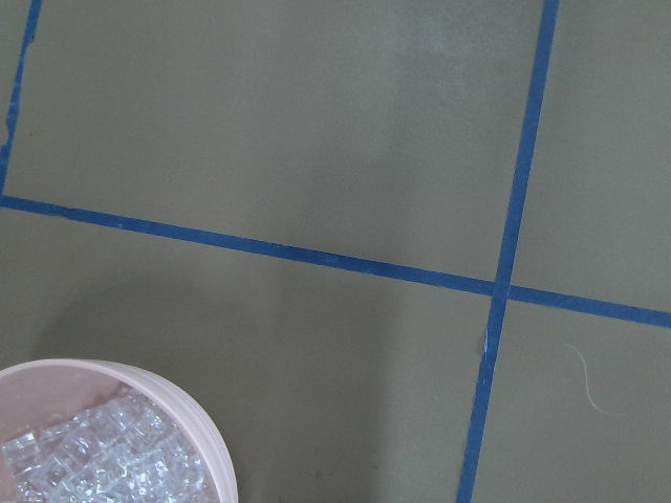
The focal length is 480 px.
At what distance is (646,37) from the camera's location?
1.102ft

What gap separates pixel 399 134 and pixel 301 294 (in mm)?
138

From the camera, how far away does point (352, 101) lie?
1.183ft

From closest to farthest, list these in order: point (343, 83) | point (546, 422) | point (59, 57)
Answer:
point (546, 422) → point (343, 83) → point (59, 57)

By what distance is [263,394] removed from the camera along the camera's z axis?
1.179ft

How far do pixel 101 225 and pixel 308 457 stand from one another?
0.785ft

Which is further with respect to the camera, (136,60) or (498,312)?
(136,60)

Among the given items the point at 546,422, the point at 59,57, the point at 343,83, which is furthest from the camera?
the point at 59,57

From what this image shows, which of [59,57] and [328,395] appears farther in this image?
[59,57]

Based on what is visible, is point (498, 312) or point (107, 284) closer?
point (498, 312)

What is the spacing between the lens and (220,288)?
36.7 cm

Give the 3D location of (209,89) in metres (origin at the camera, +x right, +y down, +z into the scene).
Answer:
(-0.099, -0.124, 0.376)

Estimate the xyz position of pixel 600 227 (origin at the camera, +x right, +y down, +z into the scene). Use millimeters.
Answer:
(182, -15, 334)

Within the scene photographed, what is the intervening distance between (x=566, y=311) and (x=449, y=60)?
0.647 ft

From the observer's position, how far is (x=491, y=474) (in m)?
0.34

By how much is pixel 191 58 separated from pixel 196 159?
81mm

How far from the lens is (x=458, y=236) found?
34.6 cm

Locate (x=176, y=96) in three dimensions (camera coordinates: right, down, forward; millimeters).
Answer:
(-125, -120, 379)

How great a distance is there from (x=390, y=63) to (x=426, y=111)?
1.78 inches

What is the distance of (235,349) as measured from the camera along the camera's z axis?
14.32 inches

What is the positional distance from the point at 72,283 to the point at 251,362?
0.16 metres

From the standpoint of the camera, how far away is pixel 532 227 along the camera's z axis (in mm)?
340

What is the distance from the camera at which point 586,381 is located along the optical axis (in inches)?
13.03
